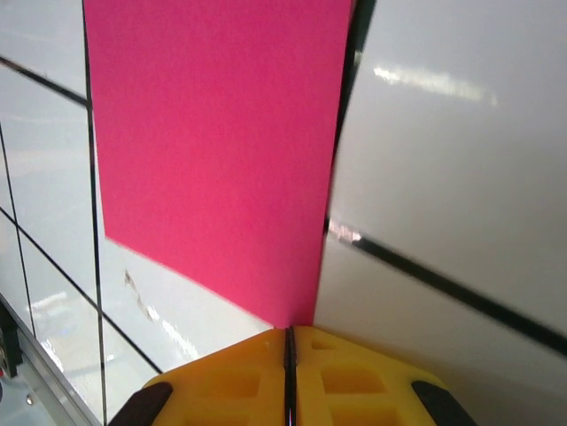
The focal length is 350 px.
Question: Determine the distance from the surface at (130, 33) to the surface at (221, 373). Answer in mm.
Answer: 98 mm.

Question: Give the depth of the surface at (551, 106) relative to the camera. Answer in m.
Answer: 0.050 m.

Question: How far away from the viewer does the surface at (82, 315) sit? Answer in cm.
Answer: 19.0 cm.

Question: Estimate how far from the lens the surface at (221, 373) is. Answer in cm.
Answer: 7.1 cm.

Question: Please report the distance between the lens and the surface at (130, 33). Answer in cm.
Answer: 10.3 cm.

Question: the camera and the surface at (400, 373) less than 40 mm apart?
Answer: No.

